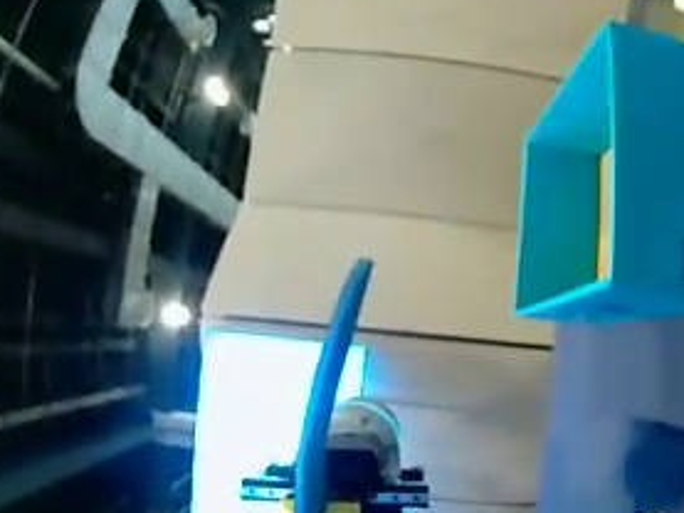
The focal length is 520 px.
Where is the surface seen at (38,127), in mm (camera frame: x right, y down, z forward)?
(-2880, -1288, 4183)

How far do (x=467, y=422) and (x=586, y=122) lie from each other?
156.9 centimetres

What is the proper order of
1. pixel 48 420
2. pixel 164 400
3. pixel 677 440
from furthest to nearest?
pixel 164 400 > pixel 48 420 > pixel 677 440

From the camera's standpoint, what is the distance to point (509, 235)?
2372 millimetres

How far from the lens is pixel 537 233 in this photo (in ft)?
2.573

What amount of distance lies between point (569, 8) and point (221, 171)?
4749 mm

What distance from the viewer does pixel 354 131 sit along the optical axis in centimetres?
249.0

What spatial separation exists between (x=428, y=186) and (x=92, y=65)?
3902 millimetres

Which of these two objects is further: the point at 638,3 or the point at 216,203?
the point at 216,203

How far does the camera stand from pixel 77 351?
16.288 ft

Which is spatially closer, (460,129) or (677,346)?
(677,346)

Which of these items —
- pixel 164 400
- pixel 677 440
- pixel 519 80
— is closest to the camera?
pixel 677 440

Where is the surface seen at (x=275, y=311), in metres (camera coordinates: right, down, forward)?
(-0.273, 0.219, 2.101)

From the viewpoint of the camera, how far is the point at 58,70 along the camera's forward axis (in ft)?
13.631

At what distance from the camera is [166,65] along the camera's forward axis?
5593 mm

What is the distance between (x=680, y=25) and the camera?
1854mm

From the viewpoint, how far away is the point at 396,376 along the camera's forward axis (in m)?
2.000

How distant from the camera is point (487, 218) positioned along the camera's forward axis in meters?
2.412

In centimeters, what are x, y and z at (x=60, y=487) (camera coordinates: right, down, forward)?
(-318.3, 226.4, 464.6)

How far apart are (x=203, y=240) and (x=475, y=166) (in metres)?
4.634

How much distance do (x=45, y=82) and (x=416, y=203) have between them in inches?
149.60

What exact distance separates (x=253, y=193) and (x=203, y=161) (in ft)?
13.337
